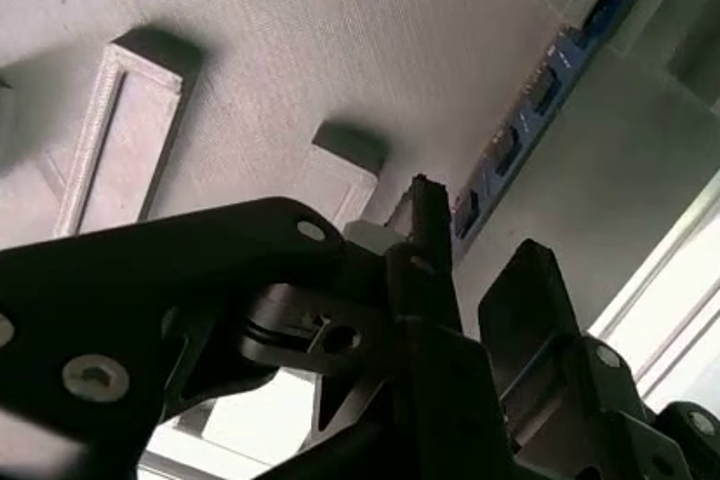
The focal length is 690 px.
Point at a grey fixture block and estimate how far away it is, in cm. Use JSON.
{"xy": [150, 70], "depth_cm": 14.7}
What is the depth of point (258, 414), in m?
0.224
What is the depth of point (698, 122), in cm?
16.0
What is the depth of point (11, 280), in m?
0.077
